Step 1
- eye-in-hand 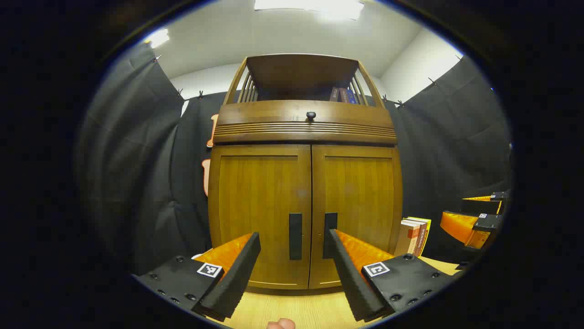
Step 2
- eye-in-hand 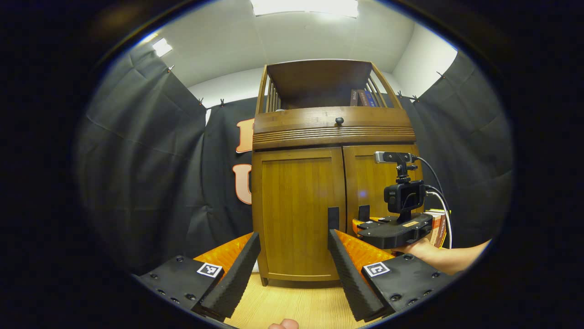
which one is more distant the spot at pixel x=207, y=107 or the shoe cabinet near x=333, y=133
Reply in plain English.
The spot at pixel x=207, y=107 is the farther one.
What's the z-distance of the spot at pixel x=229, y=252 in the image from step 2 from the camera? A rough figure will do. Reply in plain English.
I'd estimate 4 inches.
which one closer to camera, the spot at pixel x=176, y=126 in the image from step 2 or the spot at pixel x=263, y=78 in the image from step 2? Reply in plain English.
The spot at pixel x=263, y=78 in the image from step 2 is closer.
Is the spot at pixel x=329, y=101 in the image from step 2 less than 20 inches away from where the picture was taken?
No
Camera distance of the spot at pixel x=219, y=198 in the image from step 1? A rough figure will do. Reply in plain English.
The camera is 14 inches from the spot at pixel x=219, y=198 in the image from step 1.
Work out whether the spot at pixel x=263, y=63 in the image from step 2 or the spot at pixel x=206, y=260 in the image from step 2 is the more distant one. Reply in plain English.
I think the spot at pixel x=263, y=63 in the image from step 2.
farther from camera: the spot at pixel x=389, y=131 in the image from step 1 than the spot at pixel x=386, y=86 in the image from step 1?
No
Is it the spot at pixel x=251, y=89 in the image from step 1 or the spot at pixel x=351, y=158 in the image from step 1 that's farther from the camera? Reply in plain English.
I'd go with the spot at pixel x=251, y=89 in the image from step 1.
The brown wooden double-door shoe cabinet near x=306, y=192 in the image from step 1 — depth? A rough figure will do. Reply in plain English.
Depth: 14 inches.
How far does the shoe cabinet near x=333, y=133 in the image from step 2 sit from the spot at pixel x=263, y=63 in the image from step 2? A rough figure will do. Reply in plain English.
Roughly 102 inches in a straight line.
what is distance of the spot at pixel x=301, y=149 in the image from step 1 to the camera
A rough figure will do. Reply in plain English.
It's roughly 15 inches from the lens.
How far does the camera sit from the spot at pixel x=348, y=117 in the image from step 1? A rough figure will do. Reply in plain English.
Roughly 16 inches.
